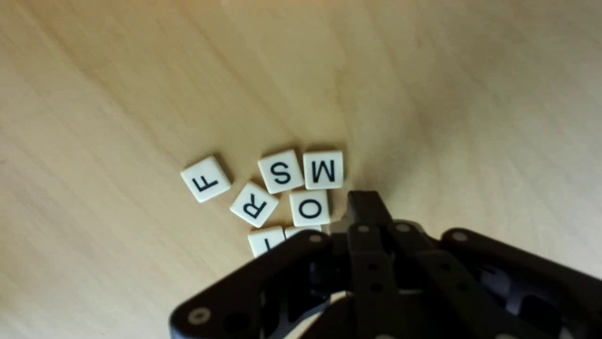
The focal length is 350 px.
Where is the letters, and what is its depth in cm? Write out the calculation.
Location: (255, 204)
Edge pixels: (239, 194), (270, 215)
Size in the image = √((270 - 239)² + (215 - 194)²) = 37 px
Physical size ≈ 1.9 cm
Distance = focal length · physical size / size in the image = 350 · 1.9 / 37 = 18.0 cm
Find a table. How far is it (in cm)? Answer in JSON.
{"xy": [94, 263], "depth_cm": 19.2}
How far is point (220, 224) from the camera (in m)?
0.181
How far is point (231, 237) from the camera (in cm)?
18.3
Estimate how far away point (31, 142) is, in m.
0.170
